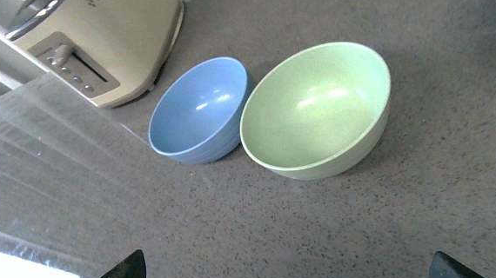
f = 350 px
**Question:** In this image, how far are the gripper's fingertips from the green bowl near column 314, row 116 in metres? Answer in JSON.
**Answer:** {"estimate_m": 0.272}

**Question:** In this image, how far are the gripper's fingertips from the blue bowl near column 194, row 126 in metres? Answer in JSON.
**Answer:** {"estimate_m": 0.357}

